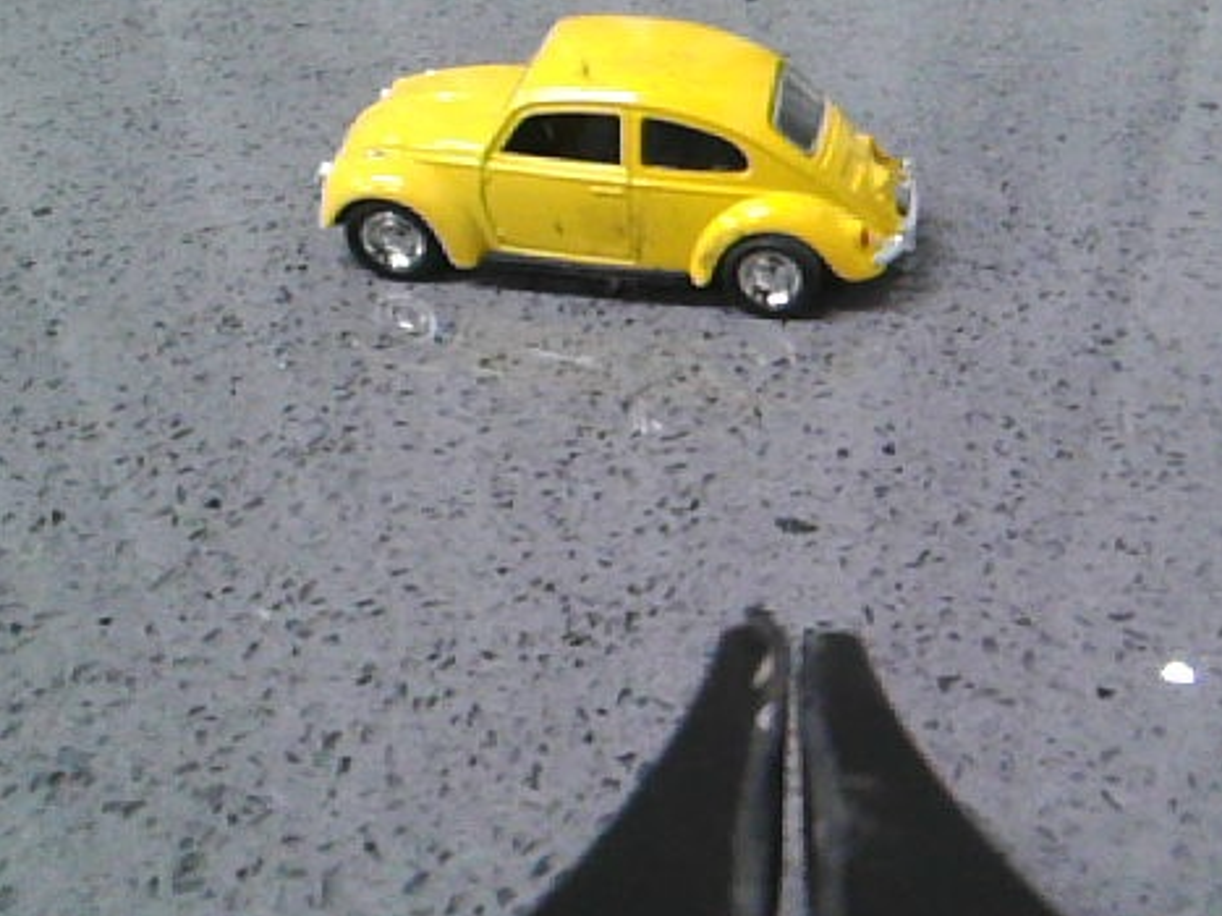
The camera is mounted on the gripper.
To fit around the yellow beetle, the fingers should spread 1.9 inches.
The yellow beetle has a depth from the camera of 8.7 inches.
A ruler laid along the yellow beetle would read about 4.2 inches.
